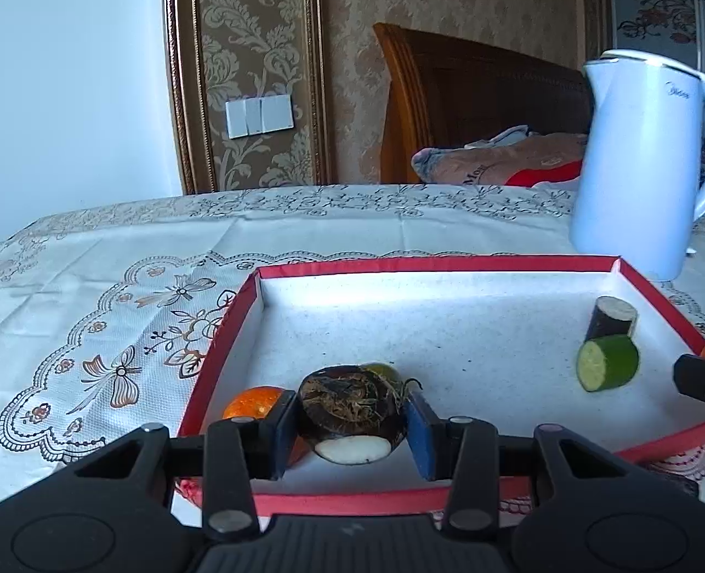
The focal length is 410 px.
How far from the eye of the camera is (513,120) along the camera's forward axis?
1.526 m

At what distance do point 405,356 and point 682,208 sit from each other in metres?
0.351

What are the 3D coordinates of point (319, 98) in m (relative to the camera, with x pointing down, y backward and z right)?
(-0.507, -1.024, -0.087)

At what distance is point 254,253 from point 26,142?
2.488 ft

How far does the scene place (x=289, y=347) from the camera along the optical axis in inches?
11.07

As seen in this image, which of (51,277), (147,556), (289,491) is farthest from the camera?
(51,277)

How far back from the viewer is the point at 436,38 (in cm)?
121.3

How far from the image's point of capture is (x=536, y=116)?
5.423 feet

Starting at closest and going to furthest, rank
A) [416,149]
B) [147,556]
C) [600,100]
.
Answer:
[147,556] < [600,100] < [416,149]

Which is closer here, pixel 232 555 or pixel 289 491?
pixel 232 555

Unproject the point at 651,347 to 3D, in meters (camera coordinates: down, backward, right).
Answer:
(0.045, -0.255, 0.232)

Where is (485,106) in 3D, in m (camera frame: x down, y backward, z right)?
(-0.681, -1.384, 0.498)

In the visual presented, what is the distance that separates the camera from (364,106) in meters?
1.190

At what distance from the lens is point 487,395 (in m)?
0.233

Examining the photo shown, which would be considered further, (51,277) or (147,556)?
(51,277)

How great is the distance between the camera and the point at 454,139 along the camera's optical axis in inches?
50.68

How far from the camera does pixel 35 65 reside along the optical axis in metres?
0.614

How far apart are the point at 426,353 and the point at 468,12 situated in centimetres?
163.0

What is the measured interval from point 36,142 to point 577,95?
258.4cm

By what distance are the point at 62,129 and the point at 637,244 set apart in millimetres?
1068

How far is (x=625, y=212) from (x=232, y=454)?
42.6 centimetres

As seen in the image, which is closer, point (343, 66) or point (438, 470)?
point (438, 470)

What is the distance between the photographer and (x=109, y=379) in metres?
0.246
